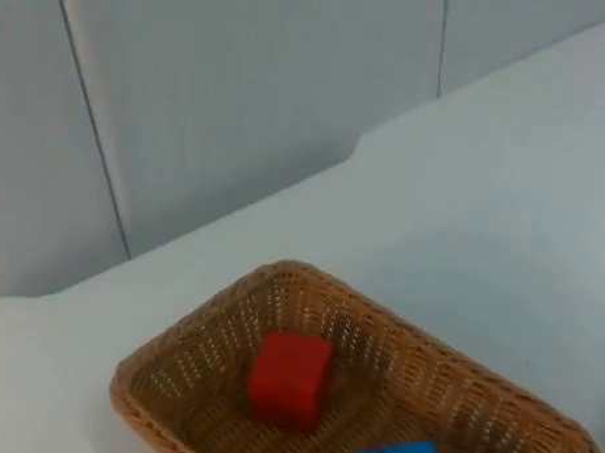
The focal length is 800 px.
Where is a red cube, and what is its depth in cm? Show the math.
Position in the image: (292, 370)
Endpoints: (278, 425), (298, 335)
Size in pixels = √((298 − 278)² + (425 − 335)²) = 92 px
Real size ≈ 6.7 cm
Distance = focal length × real size ÷ size in pixels = 800 × 6.7 ÷ 92 = 58.3 cm
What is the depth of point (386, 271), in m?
0.72
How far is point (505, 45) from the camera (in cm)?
94.9
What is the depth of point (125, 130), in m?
0.70
